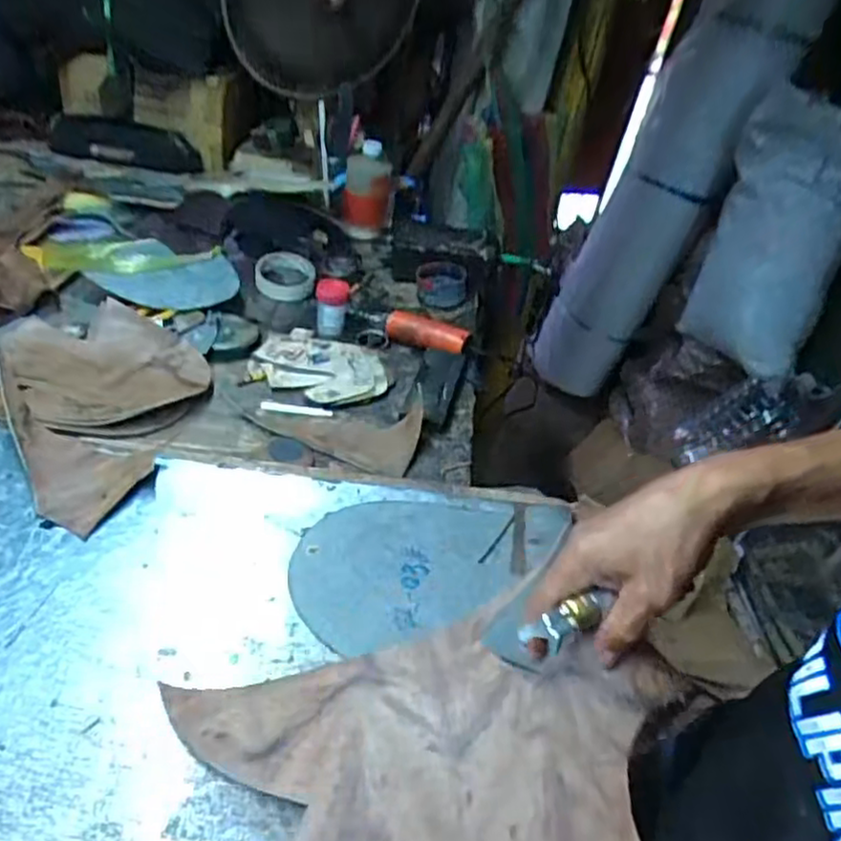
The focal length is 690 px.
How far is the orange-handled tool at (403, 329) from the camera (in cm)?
93.5
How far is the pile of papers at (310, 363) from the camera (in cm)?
83.2
